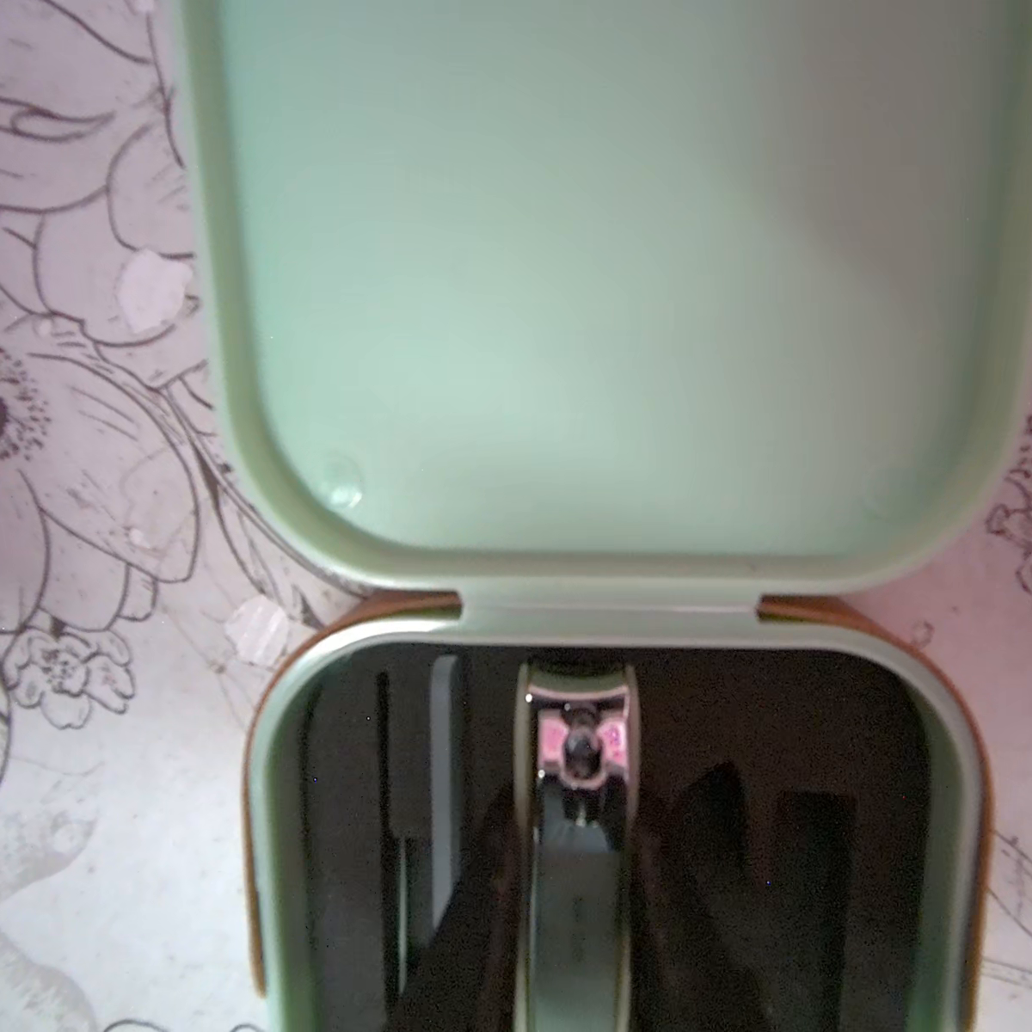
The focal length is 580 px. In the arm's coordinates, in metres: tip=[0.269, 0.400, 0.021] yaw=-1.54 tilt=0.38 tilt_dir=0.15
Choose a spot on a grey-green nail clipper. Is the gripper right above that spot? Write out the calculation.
Grey-green nail clipper: pixel (577, 931)
Going straight down, the gripper lands at: (580, 795)
Gap right in the picture ≈ 0.001 m
Gap up in the picture ≈ 0.007 m, ignoring height (the point only appears below the landing spot because of the viewpoint)
Picture right, in the arm's axes = (cos(yaw), sin(yaw)) = (cos(-1.54), sin(-1.54)) = (0.031, -1.000)
Picture up, in the arm's axes = (-sin(yaw), cos(yaw)) = (1.000, 0.031)
Move = gap right × picture right + gap up × picture up = 0.001 × (0.031, -1.000) + 0.007 × (1.000, 0.031) = (0.007, -0.001) m
New position = tip + move = (0.269, 0.400) + (0.007, -0.001) = (0.276, 0.399) m
Length of the move = √(0.007² + (-0.001)²) = 0.007 m
Lined up (within 0.02 m)? 0.007 < 0.02, so yes
